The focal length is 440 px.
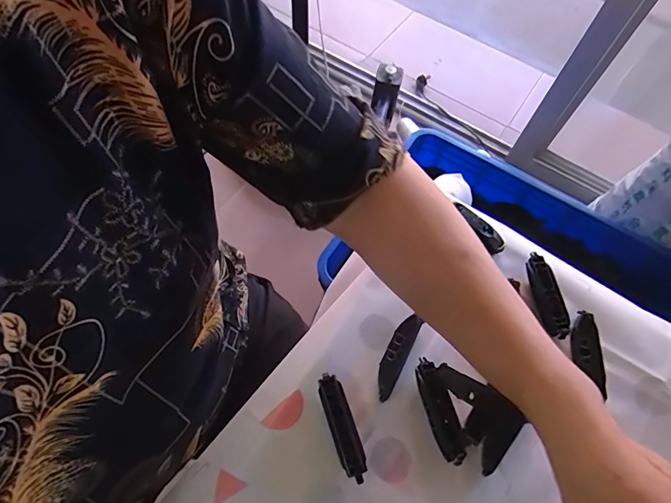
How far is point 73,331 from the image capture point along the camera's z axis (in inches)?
9.48

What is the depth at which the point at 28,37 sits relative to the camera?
0.567 ft

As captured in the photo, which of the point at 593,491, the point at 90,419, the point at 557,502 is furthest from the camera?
the point at 557,502

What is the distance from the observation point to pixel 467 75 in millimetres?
1456

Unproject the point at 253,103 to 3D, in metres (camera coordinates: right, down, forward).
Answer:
(-0.045, -0.081, 0.238)

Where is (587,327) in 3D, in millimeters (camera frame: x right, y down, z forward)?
(231, 70, 399)

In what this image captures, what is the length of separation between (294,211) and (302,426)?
17.4 centimetres

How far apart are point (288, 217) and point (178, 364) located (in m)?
0.82

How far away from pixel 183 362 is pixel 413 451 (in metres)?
0.20

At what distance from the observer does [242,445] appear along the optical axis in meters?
0.35

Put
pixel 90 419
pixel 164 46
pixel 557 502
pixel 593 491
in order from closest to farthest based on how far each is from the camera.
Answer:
1. pixel 164 46
2. pixel 593 491
3. pixel 90 419
4. pixel 557 502

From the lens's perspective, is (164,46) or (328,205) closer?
(164,46)

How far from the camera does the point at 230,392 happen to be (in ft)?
1.44

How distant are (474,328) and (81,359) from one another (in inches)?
9.51

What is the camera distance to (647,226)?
832 mm

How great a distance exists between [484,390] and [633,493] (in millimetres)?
119

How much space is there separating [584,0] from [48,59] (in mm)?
1975

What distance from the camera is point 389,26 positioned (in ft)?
4.98

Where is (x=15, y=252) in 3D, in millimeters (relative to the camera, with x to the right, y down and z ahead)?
(-144, 0, 196)

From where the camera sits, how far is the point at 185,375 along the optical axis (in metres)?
0.35

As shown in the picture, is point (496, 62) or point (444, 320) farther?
point (496, 62)

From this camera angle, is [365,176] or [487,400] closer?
[365,176]

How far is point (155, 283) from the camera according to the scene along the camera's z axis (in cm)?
27.7
